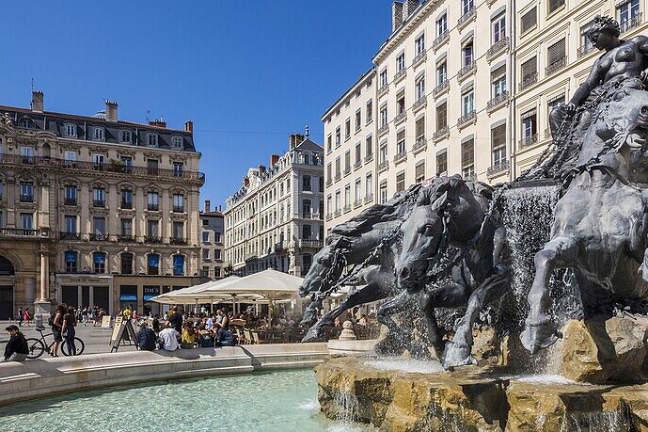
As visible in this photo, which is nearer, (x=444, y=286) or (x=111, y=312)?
(x=444, y=286)

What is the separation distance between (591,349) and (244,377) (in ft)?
27.7

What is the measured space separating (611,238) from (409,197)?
3752 millimetres

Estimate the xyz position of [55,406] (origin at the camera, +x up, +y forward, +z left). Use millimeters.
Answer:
(-3247, 9885, 4581)

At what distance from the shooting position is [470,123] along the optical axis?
38.0 meters

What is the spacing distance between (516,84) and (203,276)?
43.2 metres

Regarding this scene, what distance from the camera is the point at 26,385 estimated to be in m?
10.3

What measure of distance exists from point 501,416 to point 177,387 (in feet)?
24.9

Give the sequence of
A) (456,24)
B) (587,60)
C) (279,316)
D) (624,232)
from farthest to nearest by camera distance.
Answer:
(456,24) → (587,60) → (279,316) → (624,232)

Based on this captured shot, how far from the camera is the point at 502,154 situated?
115 feet

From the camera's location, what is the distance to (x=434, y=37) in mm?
43567

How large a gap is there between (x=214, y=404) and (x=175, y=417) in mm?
1061

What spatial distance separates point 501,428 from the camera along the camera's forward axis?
6.18 meters

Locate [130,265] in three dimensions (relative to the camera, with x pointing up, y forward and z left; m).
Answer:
(-5.43, 63.04, 20.83)

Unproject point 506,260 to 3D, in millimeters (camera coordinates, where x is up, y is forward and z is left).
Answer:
(-637, 8238, -2609)

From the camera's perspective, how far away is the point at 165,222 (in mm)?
65424

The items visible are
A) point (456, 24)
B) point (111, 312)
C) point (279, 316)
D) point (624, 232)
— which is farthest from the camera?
point (111, 312)

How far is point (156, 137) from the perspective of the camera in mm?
67531

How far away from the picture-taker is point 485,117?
3661cm

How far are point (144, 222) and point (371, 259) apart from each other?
58.3 meters

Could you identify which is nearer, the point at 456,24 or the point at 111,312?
the point at 456,24

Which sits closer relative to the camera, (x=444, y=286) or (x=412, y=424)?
(x=412, y=424)

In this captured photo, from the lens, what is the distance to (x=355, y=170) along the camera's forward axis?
177 feet
